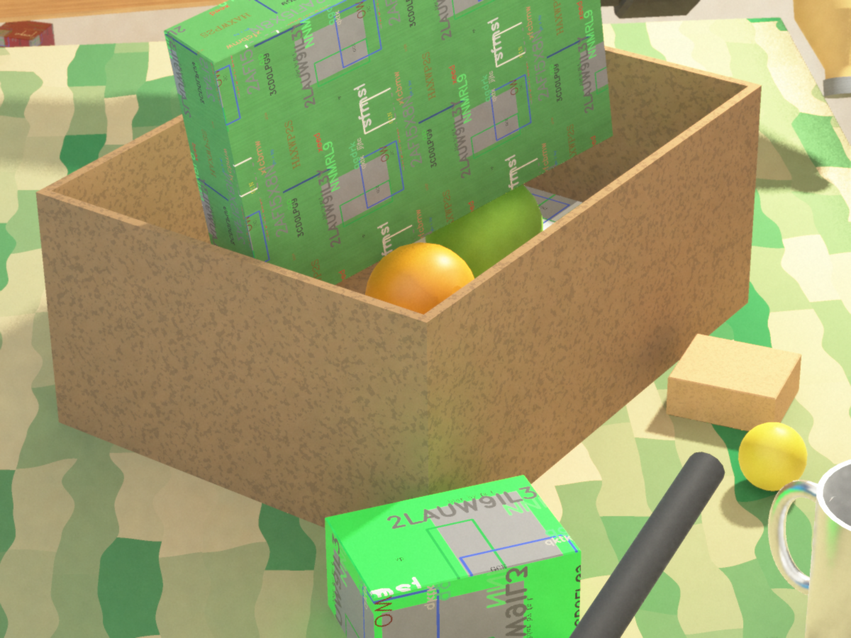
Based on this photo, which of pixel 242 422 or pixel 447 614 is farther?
pixel 242 422

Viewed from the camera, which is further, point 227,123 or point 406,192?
point 406,192

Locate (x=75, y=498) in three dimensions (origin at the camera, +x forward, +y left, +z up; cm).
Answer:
(151.1, 22.0, -11.3)

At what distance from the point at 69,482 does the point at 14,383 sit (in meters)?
0.13

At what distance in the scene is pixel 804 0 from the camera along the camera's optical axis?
6.080 ft

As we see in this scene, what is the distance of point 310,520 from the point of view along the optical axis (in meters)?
1.49

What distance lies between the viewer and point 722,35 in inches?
85.00

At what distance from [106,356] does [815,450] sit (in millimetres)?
461

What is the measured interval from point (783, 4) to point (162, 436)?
9.305 ft

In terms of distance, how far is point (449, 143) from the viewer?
151.9cm

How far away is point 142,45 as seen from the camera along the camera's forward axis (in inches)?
84.77

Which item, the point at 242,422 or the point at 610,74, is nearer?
the point at 242,422

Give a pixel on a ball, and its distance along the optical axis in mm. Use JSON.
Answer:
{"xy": [772, 456], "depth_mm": 1485}

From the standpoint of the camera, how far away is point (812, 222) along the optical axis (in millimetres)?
1834

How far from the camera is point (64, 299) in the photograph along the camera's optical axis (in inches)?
60.46

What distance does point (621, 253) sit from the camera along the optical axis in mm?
1536

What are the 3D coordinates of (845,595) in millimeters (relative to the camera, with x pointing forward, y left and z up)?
(1301, -228, -150)

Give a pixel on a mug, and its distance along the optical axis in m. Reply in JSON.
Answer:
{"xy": [826, 551], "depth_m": 1.304}

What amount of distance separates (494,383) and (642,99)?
338 millimetres
